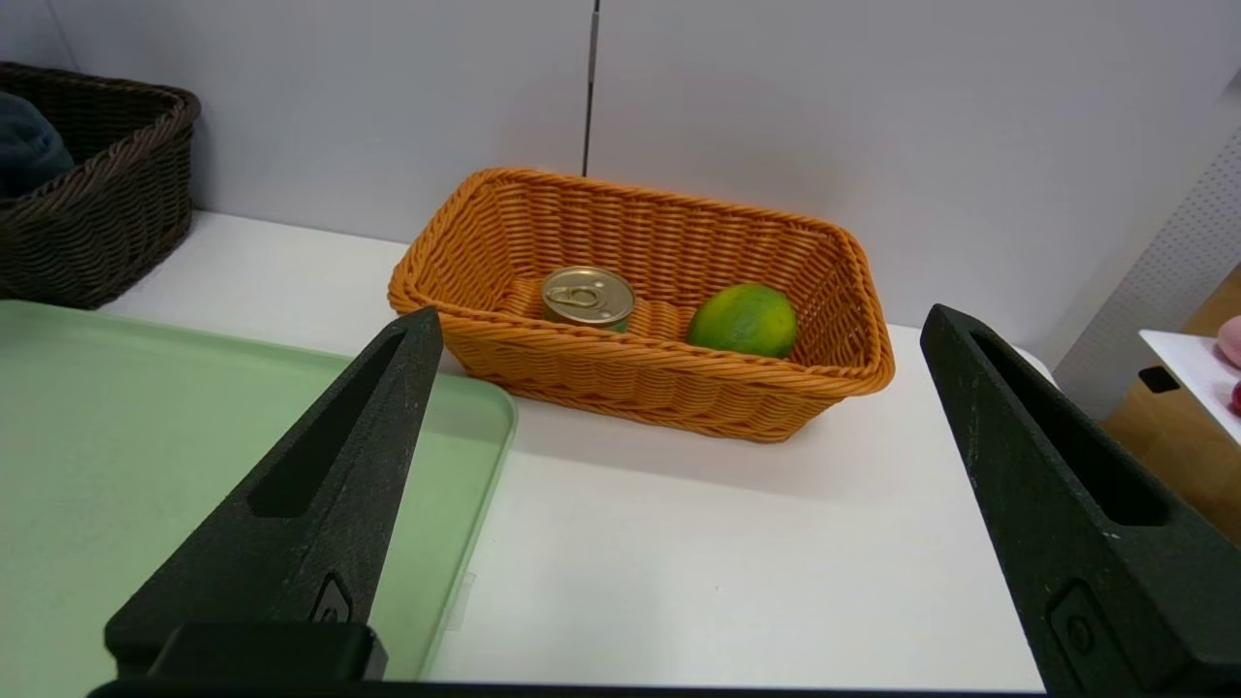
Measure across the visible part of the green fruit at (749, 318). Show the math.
Real size ≈ 6.6 cm
Edges: (697, 311), (796, 325)
Apparent size = √((796 - 697)² + (325 - 311)²) = 100 px
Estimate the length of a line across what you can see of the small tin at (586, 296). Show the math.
Real size ≈ 6.6 cm
Edges: (542, 289), (634, 304)
Apparent size = √((634 - 542)² + (304 - 289)²) = 93 px
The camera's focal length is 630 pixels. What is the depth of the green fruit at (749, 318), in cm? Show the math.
Distance = focal length × real size / apparent size = 630 × 6.6 / 100 = 41.6 cm
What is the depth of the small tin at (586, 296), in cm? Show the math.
Distance = focal length × real size / apparent size = 630 × 6.6 / 93 = 44.7 cm
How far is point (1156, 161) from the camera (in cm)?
44.4
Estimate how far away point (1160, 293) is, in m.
1.20
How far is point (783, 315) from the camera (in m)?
0.41
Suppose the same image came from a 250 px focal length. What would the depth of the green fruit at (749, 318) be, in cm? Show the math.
Distance = focal length × real size / apparent size = 250 × 6.6 / 100 = 16.5 cm
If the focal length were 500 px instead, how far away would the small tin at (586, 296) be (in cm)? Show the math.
Distance = focal length × real size / apparent size = 500 × 6.6 / 93 = 35.5 cm
